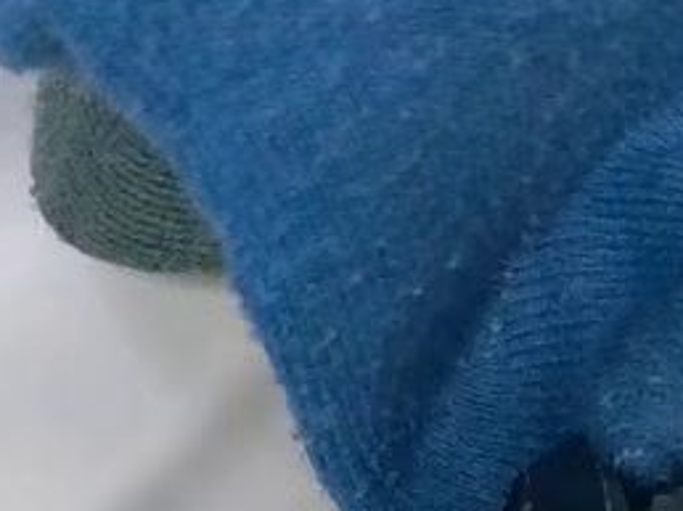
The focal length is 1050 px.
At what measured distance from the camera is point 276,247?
0.080 meters

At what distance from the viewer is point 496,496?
0.289ft

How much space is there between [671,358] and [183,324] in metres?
0.067

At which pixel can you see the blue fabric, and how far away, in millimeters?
[491,125], 83 millimeters

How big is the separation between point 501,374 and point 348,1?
0.032 m

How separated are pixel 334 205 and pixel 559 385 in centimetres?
2.4

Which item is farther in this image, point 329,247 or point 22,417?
point 22,417

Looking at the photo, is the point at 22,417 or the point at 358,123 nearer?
the point at 358,123

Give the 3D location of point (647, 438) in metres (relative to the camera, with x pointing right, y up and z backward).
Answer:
(0.025, -0.015, -0.082)

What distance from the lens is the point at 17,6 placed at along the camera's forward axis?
0.273ft

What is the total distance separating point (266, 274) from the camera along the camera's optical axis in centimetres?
8.0

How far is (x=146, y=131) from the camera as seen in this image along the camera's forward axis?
82 millimetres

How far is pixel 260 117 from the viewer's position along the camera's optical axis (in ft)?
0.264

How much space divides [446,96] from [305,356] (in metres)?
0.023

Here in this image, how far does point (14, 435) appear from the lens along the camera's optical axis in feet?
0.434

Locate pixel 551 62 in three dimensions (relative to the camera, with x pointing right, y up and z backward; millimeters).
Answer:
(17, 15, -83)

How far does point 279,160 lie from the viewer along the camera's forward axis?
0.263ft

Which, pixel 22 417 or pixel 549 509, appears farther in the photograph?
pixel 22 417
